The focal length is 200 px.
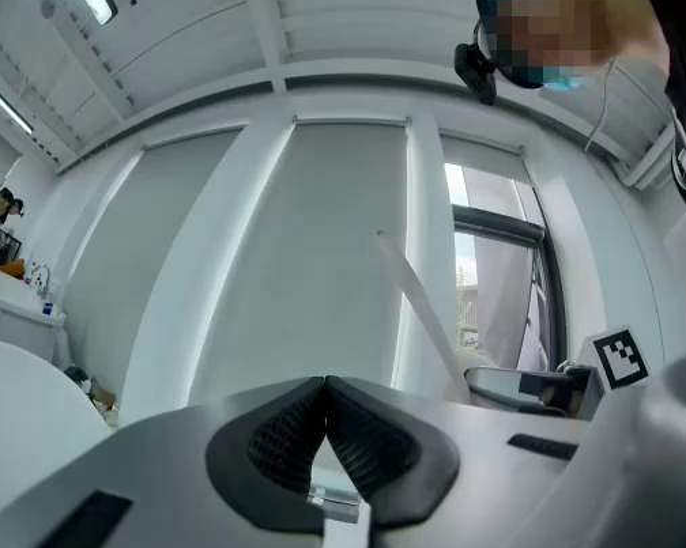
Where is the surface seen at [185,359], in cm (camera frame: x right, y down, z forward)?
(-66.6, 36.9, 69.8)

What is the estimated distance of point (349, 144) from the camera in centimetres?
123.4

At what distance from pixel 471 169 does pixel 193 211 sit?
1772mm

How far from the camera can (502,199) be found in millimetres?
1213

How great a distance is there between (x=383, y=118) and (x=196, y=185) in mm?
1430

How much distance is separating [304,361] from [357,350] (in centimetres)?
21.1

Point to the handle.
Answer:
(423,320)

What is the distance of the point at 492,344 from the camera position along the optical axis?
4.136 ft

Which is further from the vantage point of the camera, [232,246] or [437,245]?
[232,246]

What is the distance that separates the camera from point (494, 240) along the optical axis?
124.4 centimetres

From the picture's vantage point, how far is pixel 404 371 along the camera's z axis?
0.704 metres

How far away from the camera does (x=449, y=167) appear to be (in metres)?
1.292

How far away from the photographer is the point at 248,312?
0.829 m

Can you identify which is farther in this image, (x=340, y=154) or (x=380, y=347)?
(x=340, y=154)

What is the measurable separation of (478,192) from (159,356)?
77.40 inches

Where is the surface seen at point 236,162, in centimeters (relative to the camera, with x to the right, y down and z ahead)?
(-57.5, -62.2, 96.8)

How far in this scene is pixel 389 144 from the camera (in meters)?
1.228

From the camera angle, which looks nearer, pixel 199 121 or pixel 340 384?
pixel 340 384
